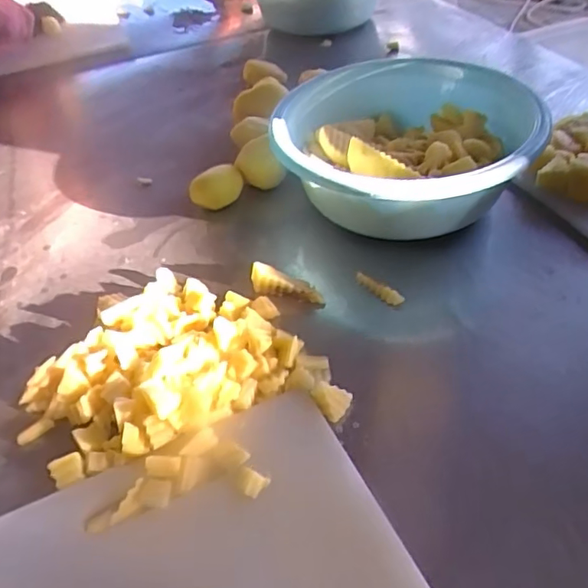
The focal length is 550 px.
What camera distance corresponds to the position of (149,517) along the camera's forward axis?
1.249 feet

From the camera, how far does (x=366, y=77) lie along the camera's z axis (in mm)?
655

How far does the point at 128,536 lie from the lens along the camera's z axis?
0.38m

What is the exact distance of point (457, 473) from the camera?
0.40m

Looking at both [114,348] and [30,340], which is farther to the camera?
[30,340]

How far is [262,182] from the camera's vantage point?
0.65 metres

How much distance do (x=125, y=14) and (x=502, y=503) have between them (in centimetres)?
126.5

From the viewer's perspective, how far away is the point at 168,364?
445 mm

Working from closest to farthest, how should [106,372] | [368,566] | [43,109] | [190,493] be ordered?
[368,566], [190,493], [106,372], [43,109]

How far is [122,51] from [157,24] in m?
0.20

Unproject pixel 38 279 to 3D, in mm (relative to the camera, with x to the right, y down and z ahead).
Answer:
(-269, -15, 579)

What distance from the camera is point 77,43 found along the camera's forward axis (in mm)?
1069

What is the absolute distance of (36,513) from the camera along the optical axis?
15.19 inches

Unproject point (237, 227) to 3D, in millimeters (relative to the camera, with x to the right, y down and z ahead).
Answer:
(-65, -76, 633)

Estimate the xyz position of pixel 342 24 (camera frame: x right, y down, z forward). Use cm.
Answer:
(8.5, -47.3, 96.7)

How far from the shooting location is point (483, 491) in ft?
1.27

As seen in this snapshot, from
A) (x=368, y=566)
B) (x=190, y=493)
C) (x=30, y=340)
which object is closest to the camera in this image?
(x=368, y=566)

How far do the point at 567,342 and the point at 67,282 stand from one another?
1.588 feet

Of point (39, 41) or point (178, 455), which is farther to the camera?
point (39, 41)

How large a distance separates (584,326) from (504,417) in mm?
130

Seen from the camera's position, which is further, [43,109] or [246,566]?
[43,109]

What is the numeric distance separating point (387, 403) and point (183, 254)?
275 millimetres

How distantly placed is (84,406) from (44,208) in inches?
13.28
